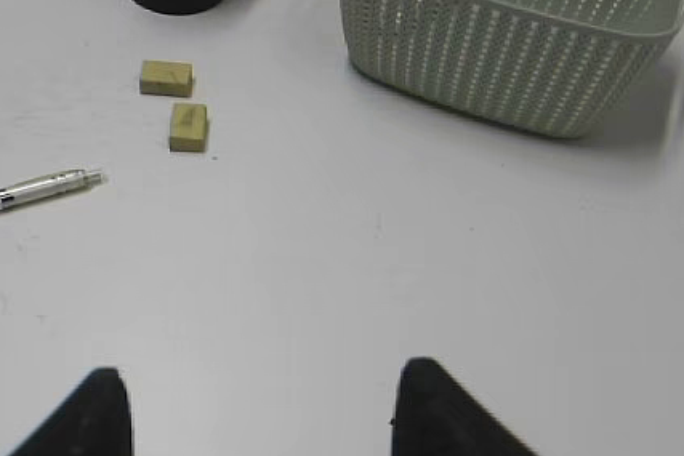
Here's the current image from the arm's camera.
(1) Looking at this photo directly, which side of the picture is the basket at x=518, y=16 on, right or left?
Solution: Right.
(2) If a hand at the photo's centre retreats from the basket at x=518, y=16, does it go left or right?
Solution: Left.
